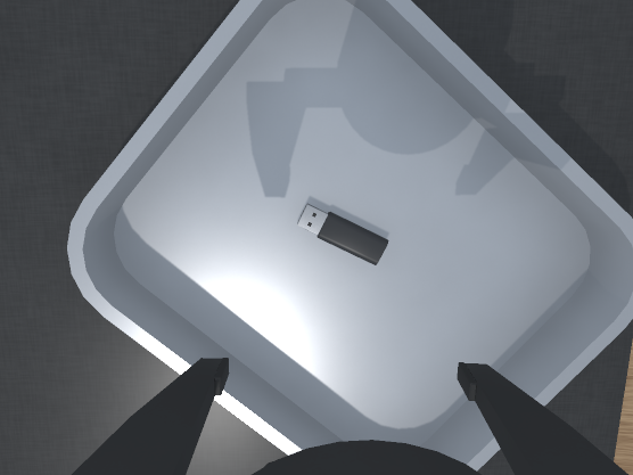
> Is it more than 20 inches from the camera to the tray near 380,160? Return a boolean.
false
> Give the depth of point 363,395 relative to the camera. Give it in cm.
26.5 centimeters
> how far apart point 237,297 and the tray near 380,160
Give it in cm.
10.4 centimeters
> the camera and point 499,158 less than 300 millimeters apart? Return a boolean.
true
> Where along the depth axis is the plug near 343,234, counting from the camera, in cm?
23.8 centimeters
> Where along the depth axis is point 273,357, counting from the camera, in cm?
25.9 centimeters
